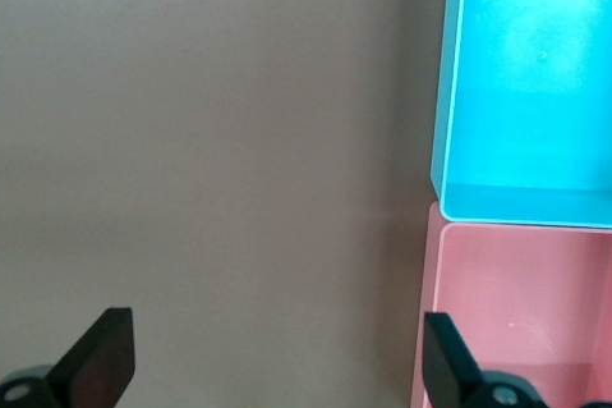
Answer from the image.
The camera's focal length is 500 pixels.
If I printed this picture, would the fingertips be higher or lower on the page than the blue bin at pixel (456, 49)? Lower
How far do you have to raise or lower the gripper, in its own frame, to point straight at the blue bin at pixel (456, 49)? 109mm up
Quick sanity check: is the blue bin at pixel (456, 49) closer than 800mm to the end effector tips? Yes
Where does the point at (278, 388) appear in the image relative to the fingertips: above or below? Below
